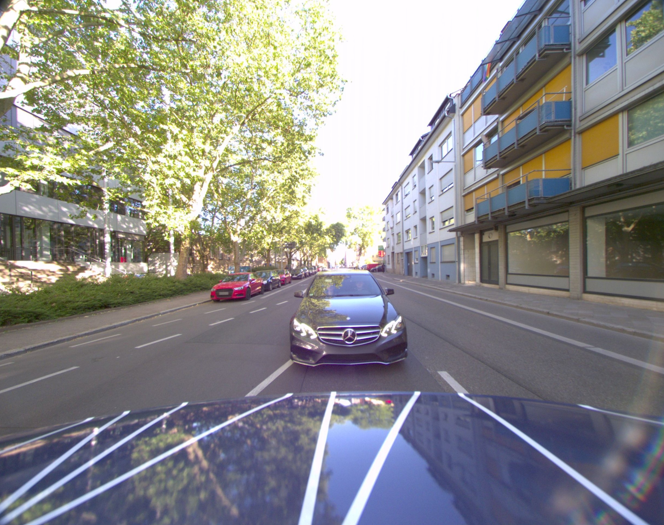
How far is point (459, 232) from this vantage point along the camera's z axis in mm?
16477

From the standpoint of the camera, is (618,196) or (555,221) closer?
(618,196)

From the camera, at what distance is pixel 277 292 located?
16659 millimetres

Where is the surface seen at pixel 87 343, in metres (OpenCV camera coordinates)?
(-6.22, 2.07, 6.32)

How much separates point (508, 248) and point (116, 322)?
17.0m

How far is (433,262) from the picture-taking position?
22663mm

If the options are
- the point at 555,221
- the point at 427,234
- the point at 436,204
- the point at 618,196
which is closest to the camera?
the point at 618,196

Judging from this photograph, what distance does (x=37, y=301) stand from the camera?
28.0ft

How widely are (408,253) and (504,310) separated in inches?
903

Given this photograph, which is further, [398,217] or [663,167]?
[398,217]

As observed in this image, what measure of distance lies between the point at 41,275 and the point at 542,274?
2670 centimetres

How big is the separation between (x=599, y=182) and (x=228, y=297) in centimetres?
1486

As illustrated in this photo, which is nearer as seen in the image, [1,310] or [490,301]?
[1,310]

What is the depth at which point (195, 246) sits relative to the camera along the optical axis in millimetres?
42414

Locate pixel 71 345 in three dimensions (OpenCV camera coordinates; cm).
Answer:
(-647, 205, 616)

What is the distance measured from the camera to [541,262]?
41.5 ft

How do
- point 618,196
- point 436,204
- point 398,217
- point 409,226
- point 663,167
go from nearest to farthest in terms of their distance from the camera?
1. point 663,167
2. point 618,196
3. point 436,204
4. point 409,226
5. point 398,217

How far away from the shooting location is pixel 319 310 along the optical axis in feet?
13.9

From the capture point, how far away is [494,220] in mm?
11565

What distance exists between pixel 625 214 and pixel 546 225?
2921 millimetres

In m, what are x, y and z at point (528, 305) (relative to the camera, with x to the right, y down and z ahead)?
(7.30, 1.60, 9.09)

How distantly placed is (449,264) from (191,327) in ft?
58.3

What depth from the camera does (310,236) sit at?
45.8m
